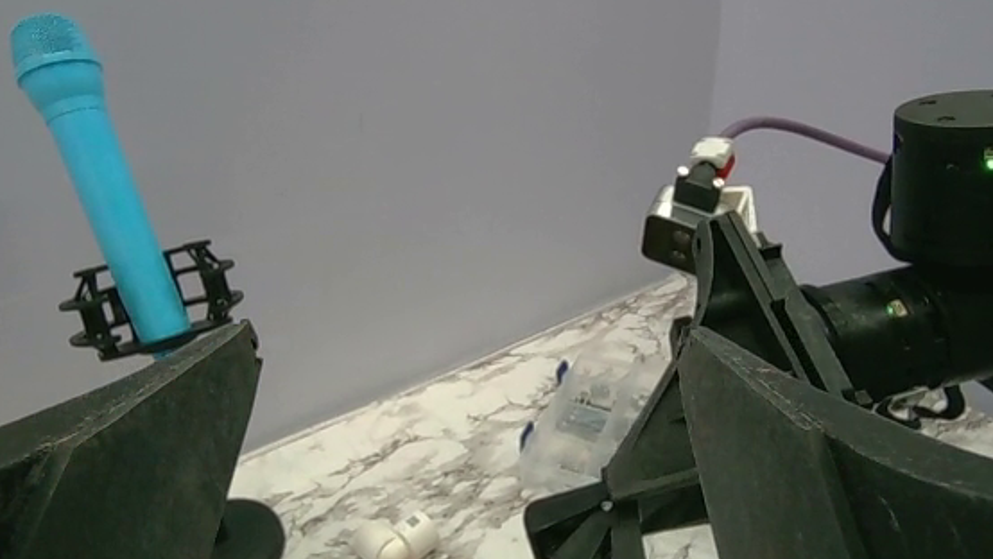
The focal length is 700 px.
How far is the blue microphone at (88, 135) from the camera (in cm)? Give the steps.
Real size ≈ 21.4 cm
Edge pixels: (32, 17), (182, 333)
Size in pixels = √((182 − 32)² + (333 − 17)²) = 350 px
Distance = focal length × real size / size in pixels = 700 × 21.4 / 350 = 42.8 cm
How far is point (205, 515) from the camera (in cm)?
12.4
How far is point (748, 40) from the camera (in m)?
0.929
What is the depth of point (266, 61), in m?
0.624
